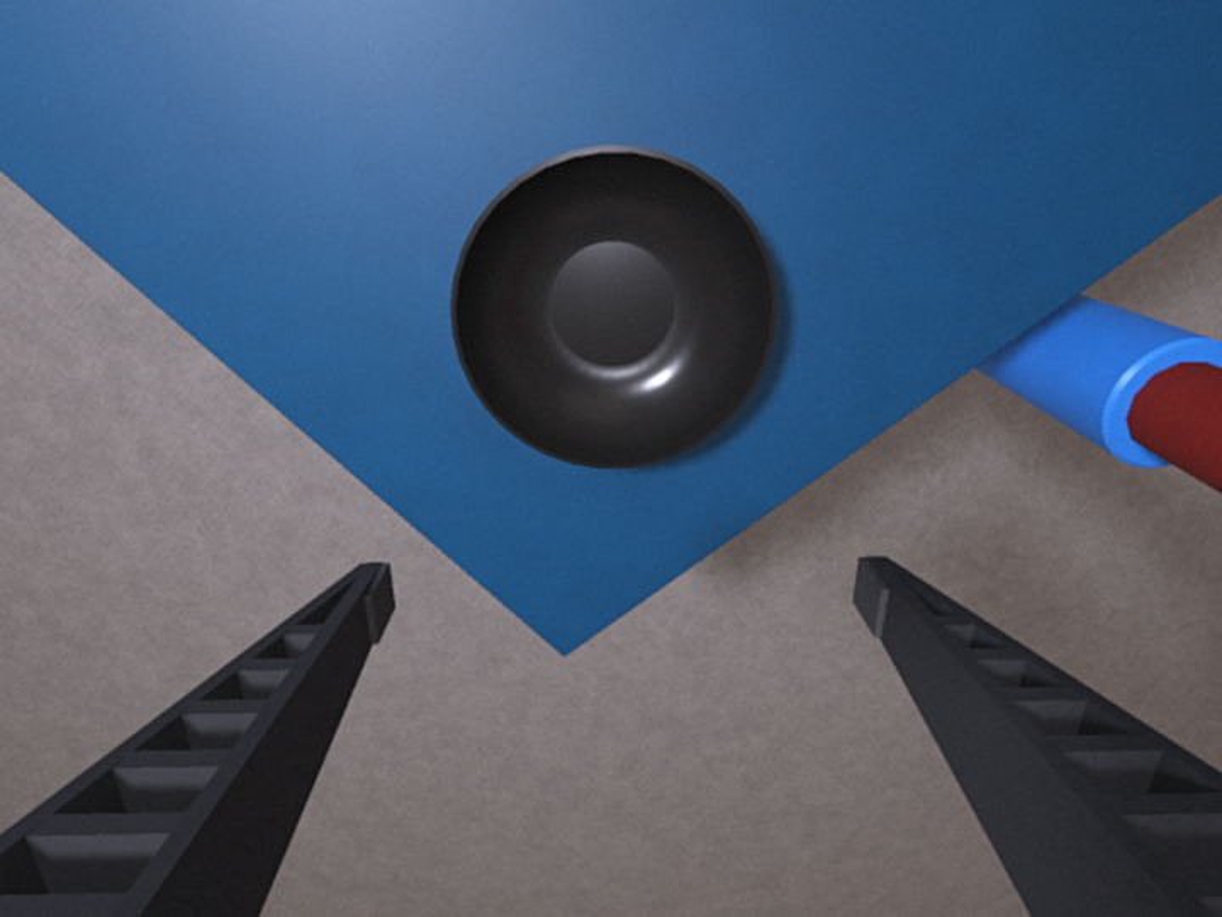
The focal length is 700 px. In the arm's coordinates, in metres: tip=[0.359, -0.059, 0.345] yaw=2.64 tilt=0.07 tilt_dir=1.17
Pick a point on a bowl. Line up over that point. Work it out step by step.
Bowl: pixel (613, 306)
Going straight down, the gripper lands at: (603, 300)
Gap right in the image ~ 0.006 m
Gap up in the image ~ -0.003 m
Image right, in the arm's axes = (cos(yaw), sin(yaw)) = (cos(2.64), sin(2.64)) = (-0.877, 0.481)
Image up, in the arm's axes = (-sin(yaw), cos(yaw)) = (-0.481, -0.877)
Move = gap right * image right + gap up * image up = 0.006 * (-0.877, 0.481) + (-0.003) * (-0.481, -0.877) = (-0.004, 0.006) m
Target = tip + move = (0.359, -0.059) + (-0.004, 0.006) = (0.355, -0.053) m
Distance to move = sqrt((-0.004)**2 + 0.006**2) = 0.007 m
Lined up before the move (within 0.02 m)? 0.007 < 0.02, so yes
